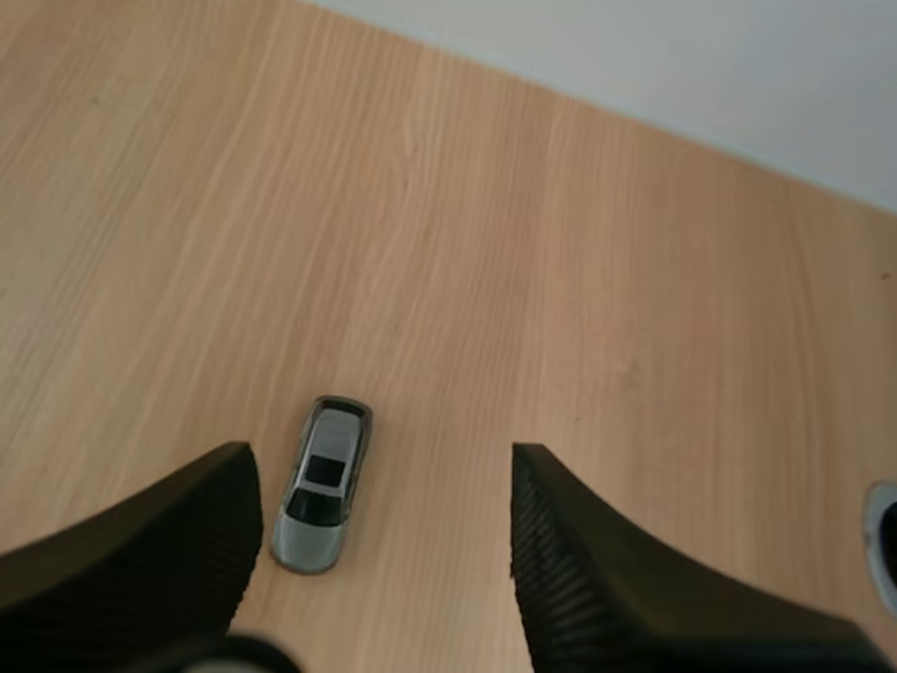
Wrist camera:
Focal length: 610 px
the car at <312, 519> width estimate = 2.5 centimetres
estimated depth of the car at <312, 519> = 22.9 centimetres
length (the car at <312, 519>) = 6.6 centimetres
